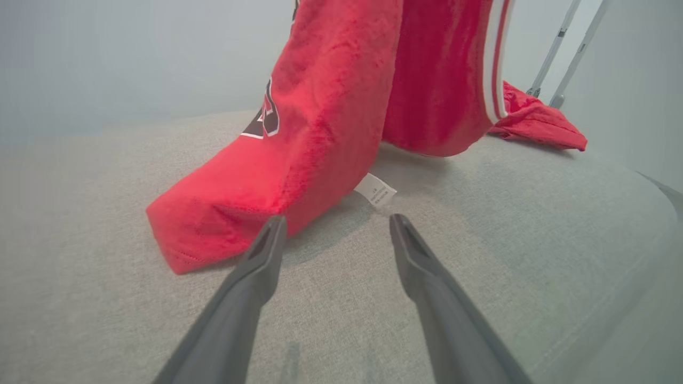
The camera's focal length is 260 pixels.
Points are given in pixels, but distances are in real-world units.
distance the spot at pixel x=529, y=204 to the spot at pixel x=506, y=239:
7.5cm
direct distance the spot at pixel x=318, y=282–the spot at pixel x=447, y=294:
13.3cm
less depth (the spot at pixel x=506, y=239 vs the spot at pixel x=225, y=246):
The spot at pixel x=225, y=246
